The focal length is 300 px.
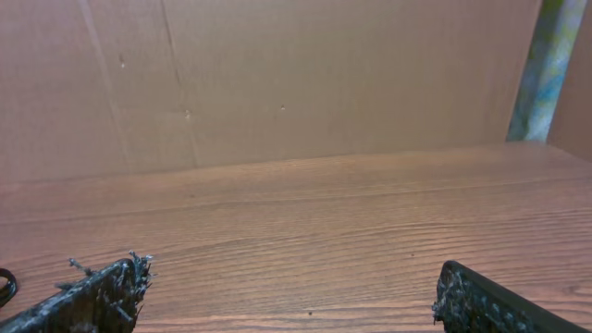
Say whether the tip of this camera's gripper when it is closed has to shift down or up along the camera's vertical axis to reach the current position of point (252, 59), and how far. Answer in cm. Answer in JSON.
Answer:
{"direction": "up", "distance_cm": 23.3}

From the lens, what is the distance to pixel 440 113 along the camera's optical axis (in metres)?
0.615

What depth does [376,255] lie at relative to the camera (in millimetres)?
364

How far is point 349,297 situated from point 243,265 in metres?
0.132

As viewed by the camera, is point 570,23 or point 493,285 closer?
point 493,285

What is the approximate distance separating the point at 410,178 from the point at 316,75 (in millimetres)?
260

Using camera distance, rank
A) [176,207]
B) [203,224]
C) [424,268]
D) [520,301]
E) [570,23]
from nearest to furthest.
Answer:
[520,301] → [424,268] → [203,224] → [176,207] → [570,23]

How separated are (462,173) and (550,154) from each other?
0.203 m

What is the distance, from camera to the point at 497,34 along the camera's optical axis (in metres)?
0.554

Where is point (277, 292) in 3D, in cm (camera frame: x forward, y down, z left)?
(32.5, 13.8, 1.8)

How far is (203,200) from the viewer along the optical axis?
0.519 m

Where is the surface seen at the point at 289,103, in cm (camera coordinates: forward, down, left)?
(60.0, -12.4, 0.9)

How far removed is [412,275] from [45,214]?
1.943ft

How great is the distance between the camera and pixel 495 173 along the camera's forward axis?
1.719ft

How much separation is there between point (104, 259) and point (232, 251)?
0.569 ft

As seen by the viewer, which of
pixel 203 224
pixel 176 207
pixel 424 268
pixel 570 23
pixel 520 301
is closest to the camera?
pixel 520 301

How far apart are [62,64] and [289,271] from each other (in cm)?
57.1

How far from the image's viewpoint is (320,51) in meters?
0.561

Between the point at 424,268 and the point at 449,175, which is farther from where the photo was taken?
the point at 449,175

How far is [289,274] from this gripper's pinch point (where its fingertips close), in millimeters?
270

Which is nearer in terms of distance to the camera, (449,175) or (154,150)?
(449,175)

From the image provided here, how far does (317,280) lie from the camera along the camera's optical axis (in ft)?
1.104

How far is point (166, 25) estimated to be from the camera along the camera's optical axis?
53.7 cm

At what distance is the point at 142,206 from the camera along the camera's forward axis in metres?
0.516

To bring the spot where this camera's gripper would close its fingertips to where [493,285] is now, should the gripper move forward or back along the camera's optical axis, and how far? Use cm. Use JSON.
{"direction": "back", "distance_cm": 2.0}

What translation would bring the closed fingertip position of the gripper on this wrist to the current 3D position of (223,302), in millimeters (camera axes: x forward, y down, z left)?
(224, 111, 75)

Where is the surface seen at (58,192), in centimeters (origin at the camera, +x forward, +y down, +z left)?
(58.8, 5.5, 46.4)
